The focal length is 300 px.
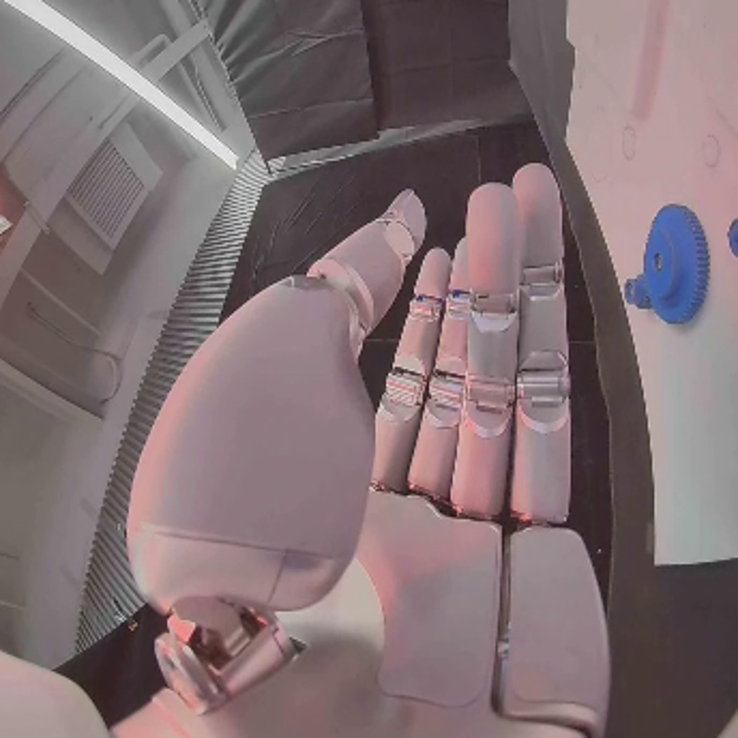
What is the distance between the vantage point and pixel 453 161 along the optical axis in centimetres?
87.4

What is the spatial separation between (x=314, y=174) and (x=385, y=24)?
0.58 meters

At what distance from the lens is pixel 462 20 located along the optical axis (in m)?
0.65

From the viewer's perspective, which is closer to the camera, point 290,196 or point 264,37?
point 264,37

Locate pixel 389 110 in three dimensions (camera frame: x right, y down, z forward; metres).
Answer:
(0.095, -0.819, 0.987)

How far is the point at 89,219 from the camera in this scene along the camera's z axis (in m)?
1.28

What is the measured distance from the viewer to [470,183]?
2.692ft

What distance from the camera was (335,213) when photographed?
1.00 meters

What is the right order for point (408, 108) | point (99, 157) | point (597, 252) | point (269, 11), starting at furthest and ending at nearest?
1. point (99, 157)
2. point (408, 108)
3. point (269, 11)
4. point (597, 252)

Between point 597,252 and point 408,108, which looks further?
point 408,108

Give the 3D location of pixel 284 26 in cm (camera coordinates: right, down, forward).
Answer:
(-29.1, -97.5, 72.8)

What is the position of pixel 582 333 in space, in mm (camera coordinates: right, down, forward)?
(522, -53, 614)

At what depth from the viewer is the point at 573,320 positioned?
0.63 meters

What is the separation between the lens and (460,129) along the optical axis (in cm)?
91.4

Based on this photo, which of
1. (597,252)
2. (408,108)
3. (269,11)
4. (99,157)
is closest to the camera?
(597,252)

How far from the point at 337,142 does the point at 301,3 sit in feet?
1.67

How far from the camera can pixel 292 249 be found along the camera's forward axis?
102.1 centimetres

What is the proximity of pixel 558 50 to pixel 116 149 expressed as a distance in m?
2.44

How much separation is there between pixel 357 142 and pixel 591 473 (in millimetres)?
1232

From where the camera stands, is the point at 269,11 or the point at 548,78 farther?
the point at 269,11

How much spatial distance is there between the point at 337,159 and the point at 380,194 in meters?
0.33

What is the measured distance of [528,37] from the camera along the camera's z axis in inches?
10.75

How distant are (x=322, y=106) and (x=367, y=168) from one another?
0.30m
